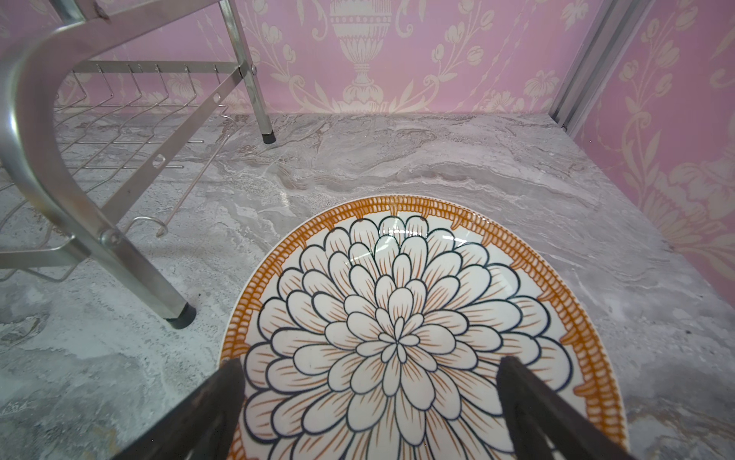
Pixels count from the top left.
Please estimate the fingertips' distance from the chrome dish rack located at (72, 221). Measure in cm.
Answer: ~14.8cm
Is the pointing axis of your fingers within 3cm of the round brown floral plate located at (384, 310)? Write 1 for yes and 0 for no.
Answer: 0
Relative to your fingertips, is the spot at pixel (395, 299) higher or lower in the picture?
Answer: higher
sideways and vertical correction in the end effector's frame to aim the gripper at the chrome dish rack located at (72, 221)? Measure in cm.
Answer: 13.7cm left, 3.6cm up
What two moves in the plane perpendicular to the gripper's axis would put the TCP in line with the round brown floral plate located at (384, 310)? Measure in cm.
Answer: 1.1cm right, 4.9cm down
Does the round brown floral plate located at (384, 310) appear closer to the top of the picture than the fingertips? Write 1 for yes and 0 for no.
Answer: 1
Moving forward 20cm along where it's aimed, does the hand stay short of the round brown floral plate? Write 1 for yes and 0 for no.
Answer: 0
